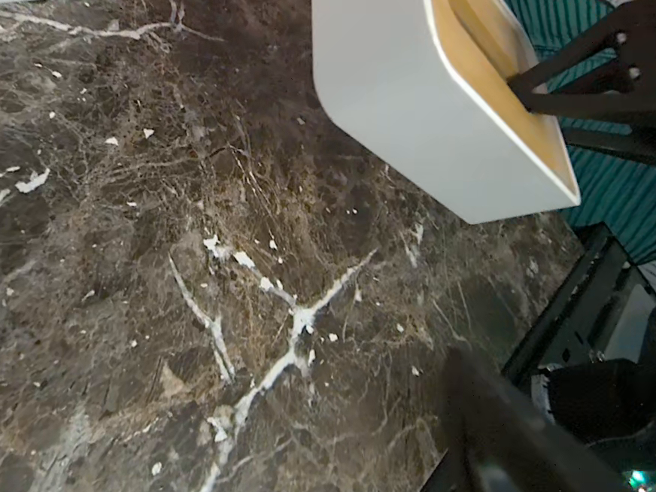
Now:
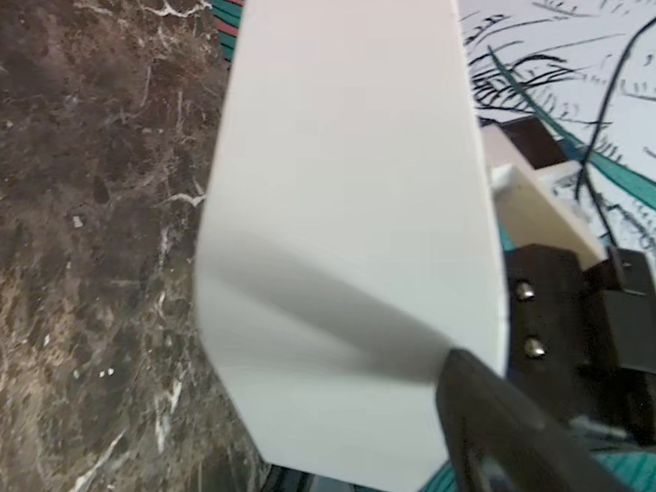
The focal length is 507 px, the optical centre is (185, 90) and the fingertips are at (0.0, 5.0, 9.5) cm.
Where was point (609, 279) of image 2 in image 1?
out of view
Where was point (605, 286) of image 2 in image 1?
out of view
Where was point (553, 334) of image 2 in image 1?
[647, 51]
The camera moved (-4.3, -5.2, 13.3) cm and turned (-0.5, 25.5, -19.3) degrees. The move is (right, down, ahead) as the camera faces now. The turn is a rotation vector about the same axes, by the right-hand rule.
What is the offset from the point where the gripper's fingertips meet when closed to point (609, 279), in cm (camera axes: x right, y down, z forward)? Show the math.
Same point in image 1: out of view, so can't triangulate
Estimated depth ≈ 19.0 cm
Right of the camera ≈ 16.0 cm
Down from the camera ≈ 6.7 cm
Offset = (right, down, depth) − fingertips = (16.0, 6.7, 19.0) − (0.0, 5.0, 9.5) = (16.0, 1.7, 9.5) cm
Would closing now pinch that exact spot? no
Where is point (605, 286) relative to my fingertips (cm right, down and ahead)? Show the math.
Same point in image 1: out of view, so can't triangulate
Estimated depth ≈ 19.1 cm
Right of the camera ≈ 15.9 cm
Down from the camera ≈ 6.9 cm
Offset = (right, down, depth) − fingertips = (15.9, 6.9, 19.1) − (0.0, 5.0, 9.5) = (15.9, 1.9, 9.6) cm
Would closing now pinch that exact spot? no
